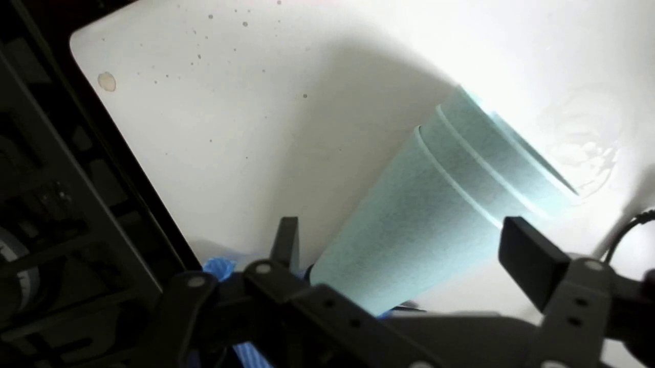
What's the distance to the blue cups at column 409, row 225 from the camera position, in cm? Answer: Its depth is about 20.4 cm.
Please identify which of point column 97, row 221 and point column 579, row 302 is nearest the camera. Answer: Point column 579, row 302 is closest.
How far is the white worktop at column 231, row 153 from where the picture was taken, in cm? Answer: 27.5 cm from the camera.
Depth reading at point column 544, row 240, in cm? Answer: The depth is 13.4 cm.
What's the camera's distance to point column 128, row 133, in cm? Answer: It's 27.7 cm away.
